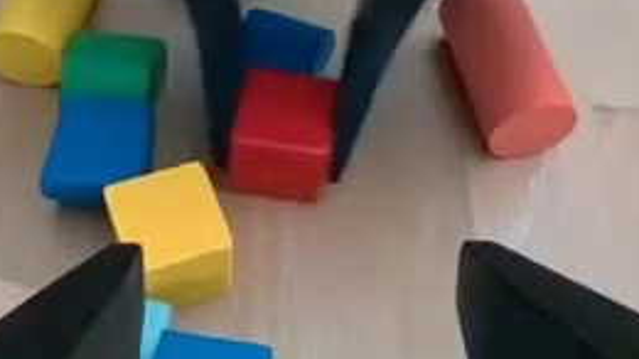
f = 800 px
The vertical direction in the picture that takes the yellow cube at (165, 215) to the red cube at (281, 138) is up.
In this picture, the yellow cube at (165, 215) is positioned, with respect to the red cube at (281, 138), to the left.
